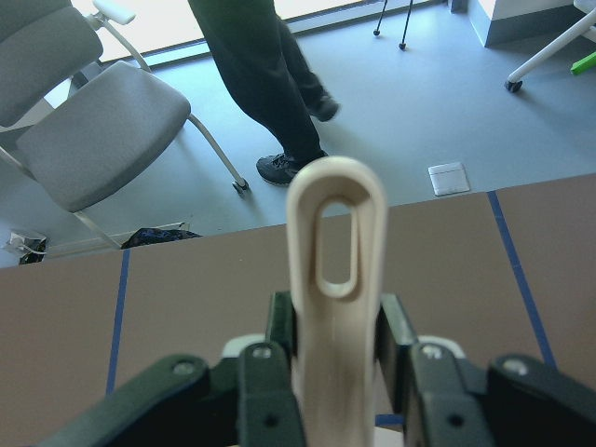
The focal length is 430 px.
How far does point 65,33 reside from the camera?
1153 mm

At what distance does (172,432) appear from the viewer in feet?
0.31

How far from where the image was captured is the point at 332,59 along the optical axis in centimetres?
180.6

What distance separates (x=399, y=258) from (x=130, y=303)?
13.47 inches

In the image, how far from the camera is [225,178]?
160.9 cm

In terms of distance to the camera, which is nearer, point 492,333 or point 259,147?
point 492,333

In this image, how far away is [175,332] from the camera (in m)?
0.52

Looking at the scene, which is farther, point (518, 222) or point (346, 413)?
point (518, 222)

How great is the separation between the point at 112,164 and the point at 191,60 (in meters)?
1.10

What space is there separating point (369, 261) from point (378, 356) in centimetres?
3.5

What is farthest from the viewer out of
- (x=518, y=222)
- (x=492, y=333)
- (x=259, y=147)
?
(x=259, y=147)

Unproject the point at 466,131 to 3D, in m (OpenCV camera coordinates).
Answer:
(0.560, -0.310, 1.471)

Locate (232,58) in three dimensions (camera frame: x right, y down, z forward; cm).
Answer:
(-17.8, -41.9, 109.9)

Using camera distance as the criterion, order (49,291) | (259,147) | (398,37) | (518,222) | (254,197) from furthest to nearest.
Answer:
(398,37) > (259,147) > (254,197) > (49,291) > (518,222)

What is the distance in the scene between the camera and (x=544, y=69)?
60.79 inches

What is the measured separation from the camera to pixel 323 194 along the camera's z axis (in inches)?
5.54

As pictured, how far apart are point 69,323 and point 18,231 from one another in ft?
4.54

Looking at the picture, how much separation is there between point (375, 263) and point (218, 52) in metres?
1.09

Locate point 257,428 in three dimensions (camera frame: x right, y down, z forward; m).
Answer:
(-0.008, 0.038, 0.080)

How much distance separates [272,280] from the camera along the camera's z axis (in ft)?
1.73

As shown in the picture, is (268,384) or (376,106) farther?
(376,106)

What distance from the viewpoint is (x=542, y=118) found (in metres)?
1.44

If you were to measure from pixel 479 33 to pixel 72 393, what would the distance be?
180.0cm
